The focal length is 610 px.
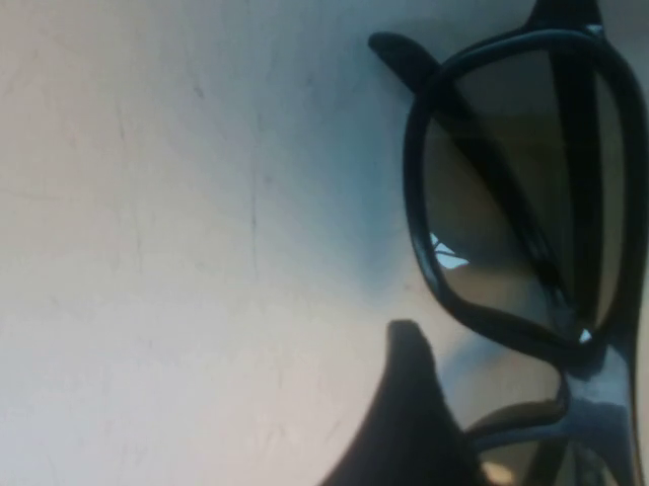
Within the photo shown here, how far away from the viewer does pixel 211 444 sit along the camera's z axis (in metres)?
0.148

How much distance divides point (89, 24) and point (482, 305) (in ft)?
0.335

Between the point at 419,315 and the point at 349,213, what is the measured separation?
29 mm

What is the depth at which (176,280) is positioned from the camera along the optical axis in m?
0.138

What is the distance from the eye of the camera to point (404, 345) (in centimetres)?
10.5

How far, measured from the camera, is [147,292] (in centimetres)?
13.8

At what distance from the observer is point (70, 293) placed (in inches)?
5.41

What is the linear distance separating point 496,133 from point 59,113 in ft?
0.301

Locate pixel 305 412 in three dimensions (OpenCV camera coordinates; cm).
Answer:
(-0.2, 3.9, 14.7)

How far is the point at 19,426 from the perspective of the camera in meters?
0.144

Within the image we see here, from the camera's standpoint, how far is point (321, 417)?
0.483 feet

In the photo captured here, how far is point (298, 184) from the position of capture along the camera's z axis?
0.134 meters

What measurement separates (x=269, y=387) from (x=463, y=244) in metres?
0.056

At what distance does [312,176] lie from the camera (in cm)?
13.4

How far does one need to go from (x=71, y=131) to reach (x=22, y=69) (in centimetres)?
1.5

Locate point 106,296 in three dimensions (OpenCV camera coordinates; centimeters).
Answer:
(-4.7, 1.0, 13.8)

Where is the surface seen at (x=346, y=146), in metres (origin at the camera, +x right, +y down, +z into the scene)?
(0.007, -0.022, 0.132)

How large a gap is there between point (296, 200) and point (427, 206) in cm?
2.9
